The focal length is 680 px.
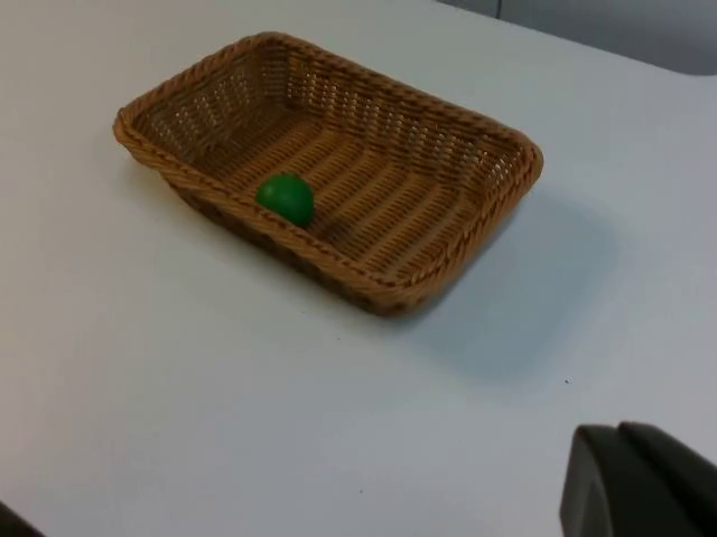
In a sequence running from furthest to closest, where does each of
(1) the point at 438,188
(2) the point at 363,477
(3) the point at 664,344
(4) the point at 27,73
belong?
1. (4) the point at 27,73
2. (1) the point at 438,188
3. (3) the point at 664,344
4. (2) the point at 363,477

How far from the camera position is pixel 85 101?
660mm

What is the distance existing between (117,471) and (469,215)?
327mm

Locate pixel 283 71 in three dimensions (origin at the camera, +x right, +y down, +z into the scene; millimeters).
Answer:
(-68, -203, 640)

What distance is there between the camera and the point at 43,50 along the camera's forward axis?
71.5cm

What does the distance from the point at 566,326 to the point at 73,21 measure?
0.619 meters

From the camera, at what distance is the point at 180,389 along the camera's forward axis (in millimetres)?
451

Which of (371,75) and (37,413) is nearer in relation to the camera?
(37,413)

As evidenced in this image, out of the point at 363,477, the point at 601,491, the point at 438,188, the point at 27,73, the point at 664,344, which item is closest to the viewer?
the point at 601,491

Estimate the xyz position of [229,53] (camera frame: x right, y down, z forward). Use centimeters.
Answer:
(-11.4, -21.0, 61.3)

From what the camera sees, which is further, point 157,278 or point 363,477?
point 157,278

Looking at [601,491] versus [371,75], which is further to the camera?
[371,75]

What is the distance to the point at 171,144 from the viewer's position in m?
0.580

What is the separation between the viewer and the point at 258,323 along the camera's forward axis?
0.488 metres

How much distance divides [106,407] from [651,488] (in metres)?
0.404

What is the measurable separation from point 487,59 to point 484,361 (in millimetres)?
389

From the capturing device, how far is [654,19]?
29.57 inches

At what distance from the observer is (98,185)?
0.582m

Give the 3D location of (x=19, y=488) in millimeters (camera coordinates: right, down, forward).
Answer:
(-199, 119, 407)

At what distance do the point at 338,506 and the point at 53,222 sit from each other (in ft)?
1.087

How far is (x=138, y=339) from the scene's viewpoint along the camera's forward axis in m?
0.478

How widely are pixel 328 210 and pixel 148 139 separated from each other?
0.512 feet

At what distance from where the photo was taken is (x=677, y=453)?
107mm
